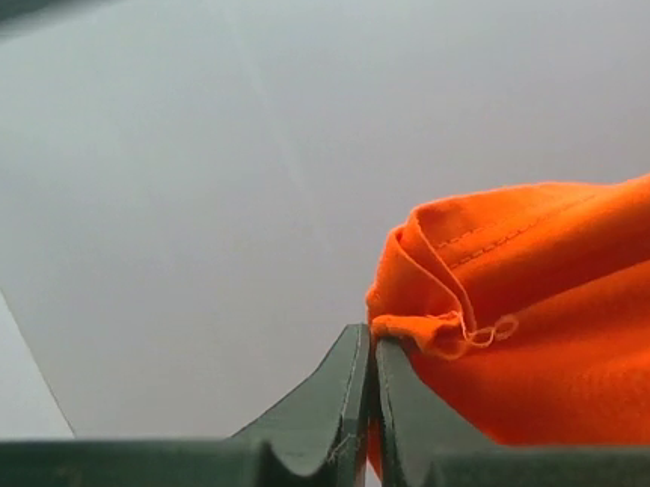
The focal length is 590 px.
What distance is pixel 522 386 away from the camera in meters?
0.137

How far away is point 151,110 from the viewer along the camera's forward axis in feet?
2.485

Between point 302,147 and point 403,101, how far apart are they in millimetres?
139

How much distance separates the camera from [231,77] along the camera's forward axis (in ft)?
2.462

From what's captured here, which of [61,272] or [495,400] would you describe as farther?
[61,272]

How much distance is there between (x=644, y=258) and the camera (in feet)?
0.477

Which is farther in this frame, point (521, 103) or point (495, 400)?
point (521, 103)

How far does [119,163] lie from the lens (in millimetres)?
764

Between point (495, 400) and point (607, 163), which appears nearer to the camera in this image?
point (495, 400)

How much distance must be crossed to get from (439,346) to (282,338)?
2.118 ft

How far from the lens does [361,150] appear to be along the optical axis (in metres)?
0.750

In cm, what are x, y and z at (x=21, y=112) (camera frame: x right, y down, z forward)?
(-37.1, -16.1, 76.3)

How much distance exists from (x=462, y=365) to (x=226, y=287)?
64.8cm

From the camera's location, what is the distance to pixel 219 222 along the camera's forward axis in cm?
76.3

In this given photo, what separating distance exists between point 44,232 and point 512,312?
74.4cm

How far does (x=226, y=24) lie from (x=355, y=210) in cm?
27.5

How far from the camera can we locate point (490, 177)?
2.446ft

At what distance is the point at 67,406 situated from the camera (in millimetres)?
776

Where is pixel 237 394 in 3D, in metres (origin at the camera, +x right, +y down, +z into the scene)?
(-0.112, 0.195, 0.768)

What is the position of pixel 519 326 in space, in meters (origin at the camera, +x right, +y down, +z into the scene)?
(0.048, 0.020, 0.142)

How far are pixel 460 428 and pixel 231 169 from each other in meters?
0.700
